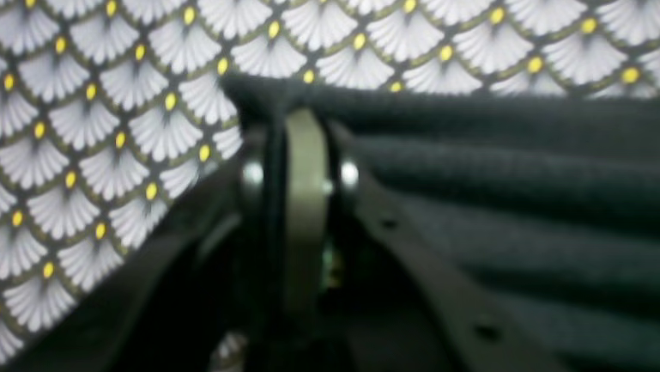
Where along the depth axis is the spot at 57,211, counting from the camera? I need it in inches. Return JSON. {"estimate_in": 7.8}
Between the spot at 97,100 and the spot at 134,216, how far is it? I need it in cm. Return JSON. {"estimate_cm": 5.7}
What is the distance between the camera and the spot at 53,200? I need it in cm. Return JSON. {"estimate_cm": 19.8}
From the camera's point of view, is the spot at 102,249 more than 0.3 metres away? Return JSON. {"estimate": false}
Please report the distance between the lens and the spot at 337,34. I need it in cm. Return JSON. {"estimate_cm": 21.3}
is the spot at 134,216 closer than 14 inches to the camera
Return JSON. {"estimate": true}
